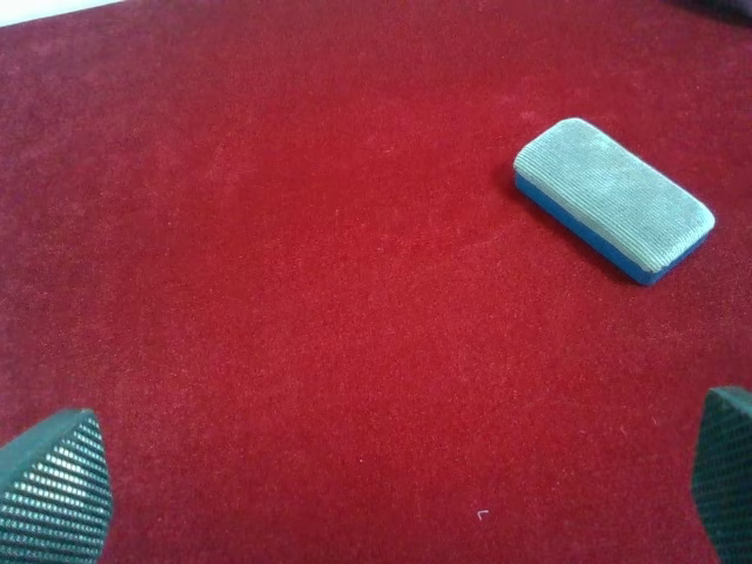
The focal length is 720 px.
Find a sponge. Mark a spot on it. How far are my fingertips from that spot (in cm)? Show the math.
Where the fingertips would meet: pixel (401, 450), depth ≈ 12.0 cm
Sponge: pixel (643, 222), depth ≈ 39.7 cm
Ahead = object depth − fingertip depth = 39.7 − 12.0 = 27.7 cm
Right of the fingertips ≈ 14.1 cm
Down from the fingertips ≈ -6.1 cm
Total distance = √(ahead² + right² + down²) = √(27.7² + 14.1² + (-6.1)²) = 31.7 cm
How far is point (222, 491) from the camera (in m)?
0.366
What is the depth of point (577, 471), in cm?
35.5
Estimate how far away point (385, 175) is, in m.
0.471
